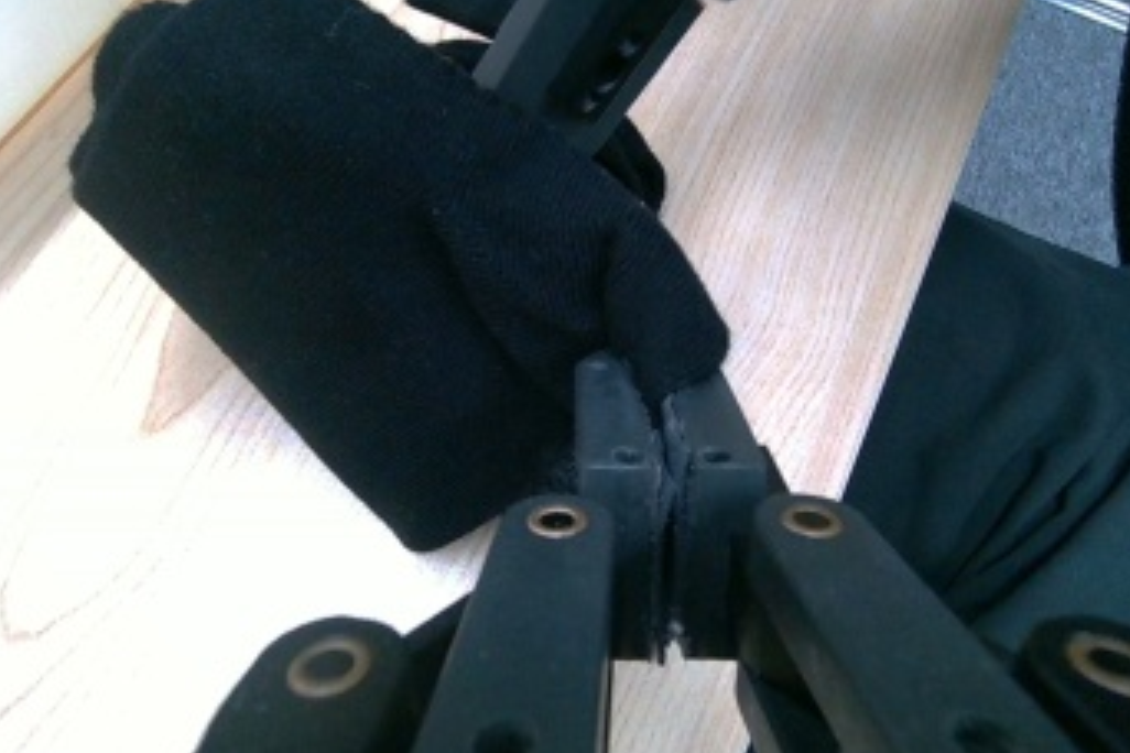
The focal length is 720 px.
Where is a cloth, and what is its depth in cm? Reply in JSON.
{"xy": [404, 255], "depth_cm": 11.1}
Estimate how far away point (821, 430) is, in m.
0.146
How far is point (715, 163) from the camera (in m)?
0.166
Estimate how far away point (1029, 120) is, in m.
0.890
